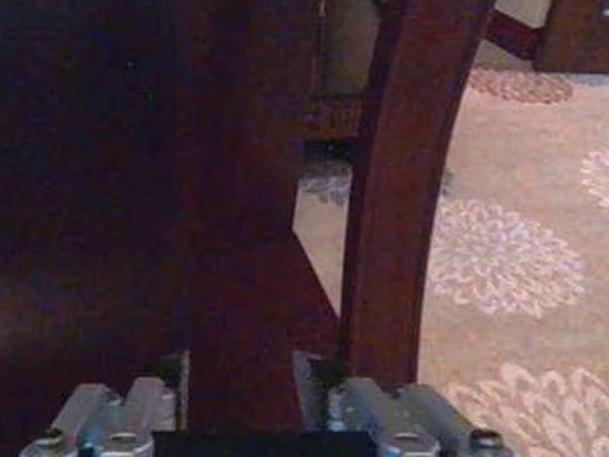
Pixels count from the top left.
- the surface at (x=213, y=345) → the surface at (x=367, y=280) length: 29 centimeters
- distant one of the surface at (x=367, y=280), the surface at (x=507, y=387): the surface at (x=507, y=387)
- measured depth of the surface at (x=209, y=69): 80 centimeters
- the surface at (x=322, y=206) range from camera: 118 centimeters
- depth reading for the surface at (x=397, y=332): 61 centimeters
